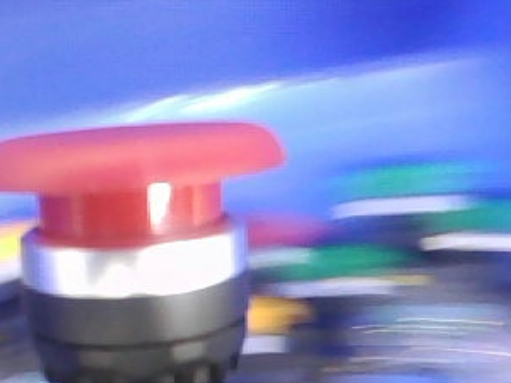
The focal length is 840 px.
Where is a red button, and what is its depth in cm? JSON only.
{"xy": [137, 183], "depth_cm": 9.7}
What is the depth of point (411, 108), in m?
0.332
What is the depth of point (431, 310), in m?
0.313
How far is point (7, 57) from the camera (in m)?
0.307
